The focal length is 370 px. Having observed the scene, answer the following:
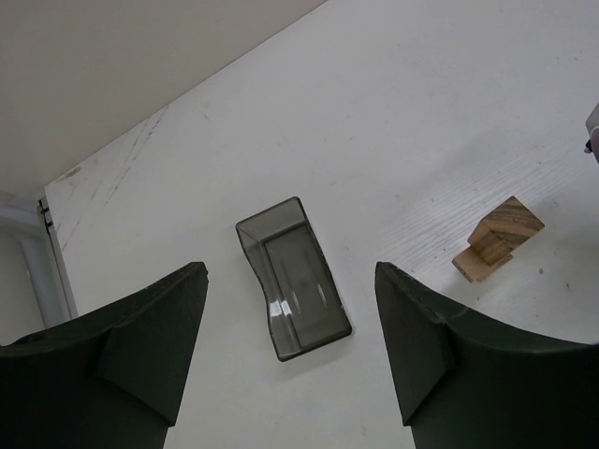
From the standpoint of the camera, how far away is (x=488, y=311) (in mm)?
385

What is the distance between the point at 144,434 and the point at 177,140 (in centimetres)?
51.5

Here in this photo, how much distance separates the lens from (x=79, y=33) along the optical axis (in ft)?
1.39

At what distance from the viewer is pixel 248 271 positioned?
0.46 meters

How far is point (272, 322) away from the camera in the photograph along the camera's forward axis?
0.39 metres

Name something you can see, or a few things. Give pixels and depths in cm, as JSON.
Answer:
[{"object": "grey box", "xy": [293, 279], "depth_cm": 44.5}]

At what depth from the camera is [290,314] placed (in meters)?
0.43

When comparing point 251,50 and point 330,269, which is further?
point 251,50

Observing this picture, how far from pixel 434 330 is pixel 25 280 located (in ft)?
2.36

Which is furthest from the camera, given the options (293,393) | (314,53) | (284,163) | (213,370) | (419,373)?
(314,53)

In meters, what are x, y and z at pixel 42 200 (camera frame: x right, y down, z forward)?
(-0.428, -0.048, 0.597)

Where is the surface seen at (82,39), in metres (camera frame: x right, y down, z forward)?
(-0.262, -0.227, 0.433)

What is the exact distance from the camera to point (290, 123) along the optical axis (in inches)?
20.16

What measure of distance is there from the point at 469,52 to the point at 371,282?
12.97 inches

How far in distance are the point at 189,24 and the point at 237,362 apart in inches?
17.29

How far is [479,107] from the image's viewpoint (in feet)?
1.48

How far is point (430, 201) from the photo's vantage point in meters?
0.43

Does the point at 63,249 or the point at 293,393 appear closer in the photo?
the point at 293,393
